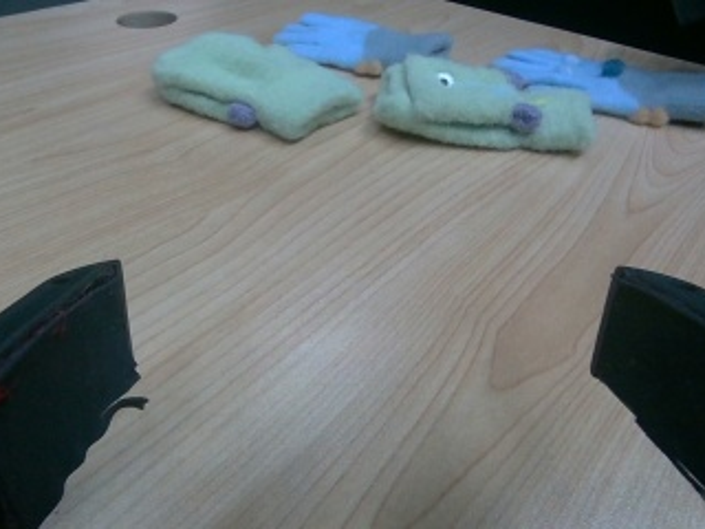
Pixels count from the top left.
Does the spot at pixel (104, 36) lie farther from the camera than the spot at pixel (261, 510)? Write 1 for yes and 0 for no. 1
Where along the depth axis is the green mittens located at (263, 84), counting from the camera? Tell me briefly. Roughly 26.0 cm from the viewpoint.
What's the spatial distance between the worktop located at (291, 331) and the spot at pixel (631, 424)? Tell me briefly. Roughly 10.5 cm in a straight line.
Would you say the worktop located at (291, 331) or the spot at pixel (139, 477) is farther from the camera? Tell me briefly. The worktop located at (291, 331) is more distant.
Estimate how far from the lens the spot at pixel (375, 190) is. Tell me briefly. That's 22.4 cm.
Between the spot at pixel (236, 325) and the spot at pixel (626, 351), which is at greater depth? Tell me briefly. The spot at pixel (236, 325) is further.
